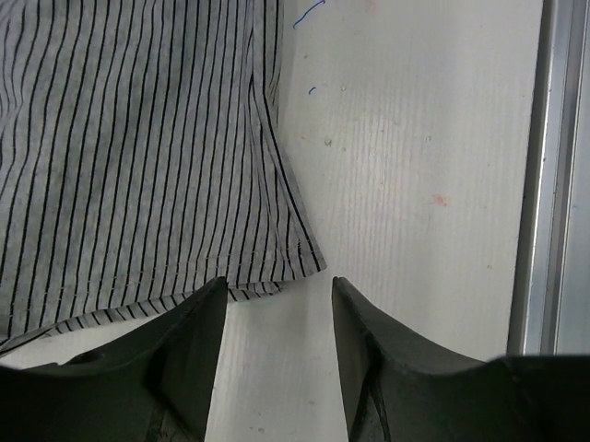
Q1. How far from the camera would you say the surface at [87, 136] is (mm)? Use a full sentence.
A1. Measured from the camera, the surface at [87, 136] is 178 mm away.

Q2. Is the surface at [567, 205] further away from the camera than the surface at [166, 334]?
A2. yes

Q3. Please compute the straight-line distance between the surface at [165, 150] and the surface at [166, 334]. Use mm. Use a full sentence.
A3. The real-world distance between the surface at [165, 150] and the surface at [166, 334] is approximately 133 mm.

Q4. Need depth of the surface at [145, 101] from the camera. Use mm. Use a full sentence.
A4. In camera coordinates, the surface at [145, 101] has a depth of 190 mm.

Q5. Can you tell how far the surface at [244, 292] is from the camera (mm)? Use a full sentence.
A5. In this image, the depth of the surface at [244, 292] is roughly 198 mm.

